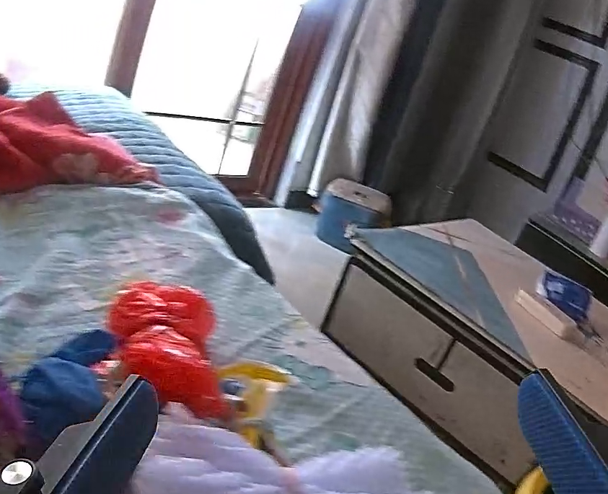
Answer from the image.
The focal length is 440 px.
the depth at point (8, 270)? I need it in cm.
30.3 centimetres
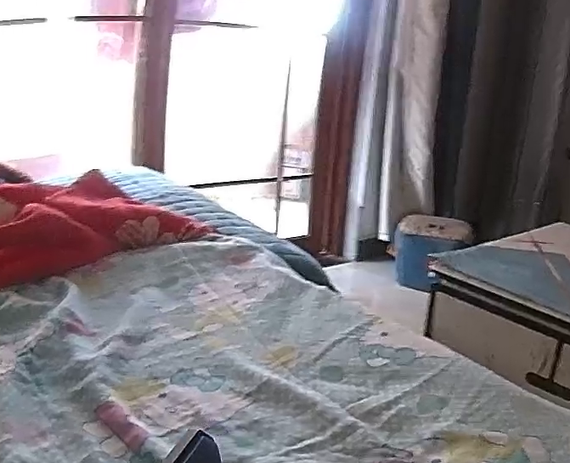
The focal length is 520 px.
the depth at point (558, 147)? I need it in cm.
219.4 centimetres
